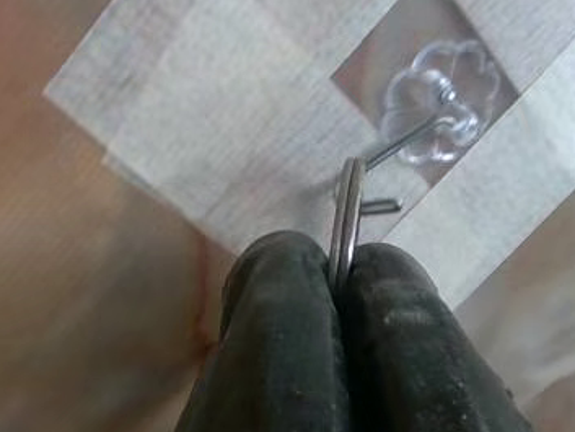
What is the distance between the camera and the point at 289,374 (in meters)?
0.06

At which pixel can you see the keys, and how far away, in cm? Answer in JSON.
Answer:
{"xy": [346, 219], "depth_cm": 11.0}

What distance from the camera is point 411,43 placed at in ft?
0.38

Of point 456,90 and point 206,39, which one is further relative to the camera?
point 456,90

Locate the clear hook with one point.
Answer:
(427,113)

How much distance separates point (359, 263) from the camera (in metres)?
0.10

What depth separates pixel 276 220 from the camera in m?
0.12

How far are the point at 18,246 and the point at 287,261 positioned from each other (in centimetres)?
4.5

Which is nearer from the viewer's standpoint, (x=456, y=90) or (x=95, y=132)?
(x=95, y=132)

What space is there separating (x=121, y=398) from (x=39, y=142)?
0.06m

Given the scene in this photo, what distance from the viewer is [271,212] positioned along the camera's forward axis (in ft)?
0.40

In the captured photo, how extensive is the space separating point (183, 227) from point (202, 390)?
0.176ft

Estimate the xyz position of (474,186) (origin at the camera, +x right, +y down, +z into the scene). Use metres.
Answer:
(0.038, -0.006, 0.137)

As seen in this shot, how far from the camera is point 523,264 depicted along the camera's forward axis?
15.5cm

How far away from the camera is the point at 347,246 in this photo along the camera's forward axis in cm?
10.4

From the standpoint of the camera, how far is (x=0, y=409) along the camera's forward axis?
0.12 meters

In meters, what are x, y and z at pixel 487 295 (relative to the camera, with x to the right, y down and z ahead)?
(0.047, 0.019, 0.155)

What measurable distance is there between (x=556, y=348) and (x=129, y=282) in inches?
4.73
